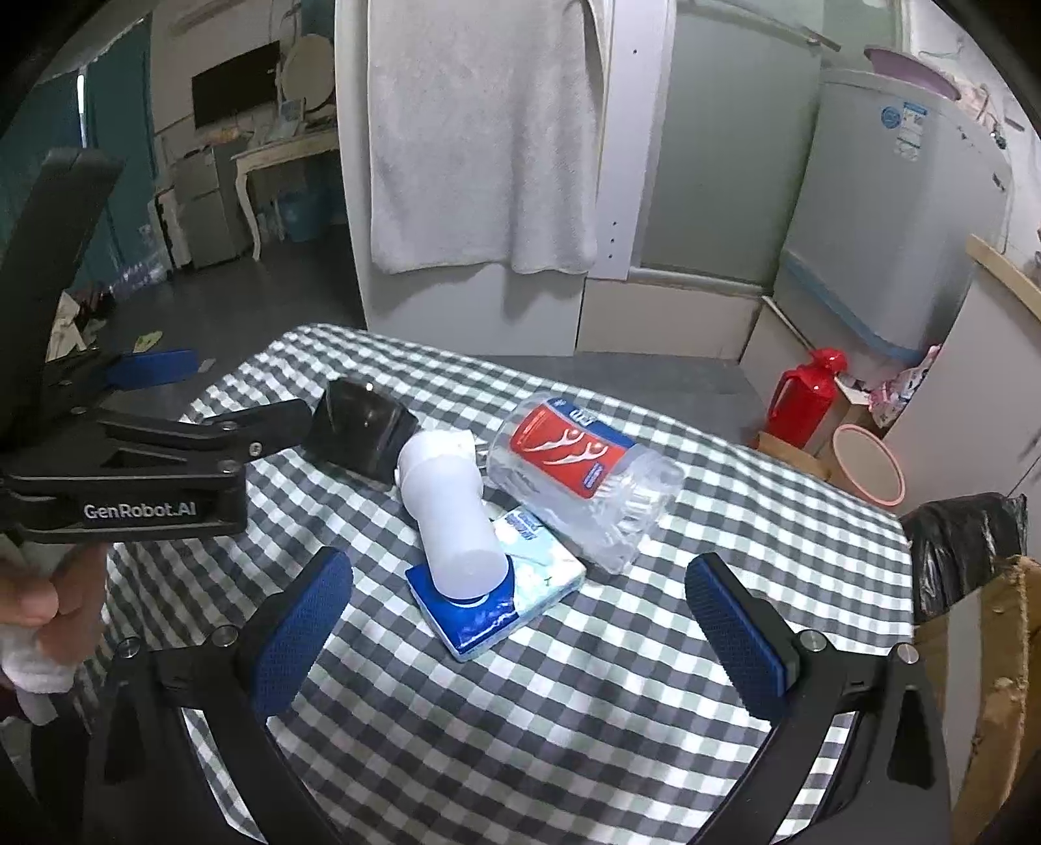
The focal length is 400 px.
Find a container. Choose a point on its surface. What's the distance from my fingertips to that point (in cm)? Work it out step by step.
Where the fingertips would meet: pixel (523, 547), depth ~ 12.9 cm
Container: pixel (587, 480), depth ~ 17.6 cm
Forward = object depth - fingertip depth = 17.6 - 12.9 = 4.7 cm
Right of the fingertips ~ 2.8 cm
Down from the fingertips ~ -1.7 cm
Straight-line distance = sqrt(forward**2 + right**2 + down**2) = sqrt(4.7**2 + 2.8**2 + (-1.7)**2) = 5.7 cm
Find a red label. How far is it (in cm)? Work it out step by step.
Position in the image: (551, 441)
Edges: (548, 475), (582, 423)
Apparent span = sqrt((582 - 548)**2 + (475 - 423)**2) = 62 px
Real span ~ 3.0 cm
Depth = focal length * real span / apparent span = 400 * 3.0 / 62 = 19.4 cm
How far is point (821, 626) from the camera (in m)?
0.165
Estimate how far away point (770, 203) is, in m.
0.835
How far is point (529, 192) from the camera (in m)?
0.783
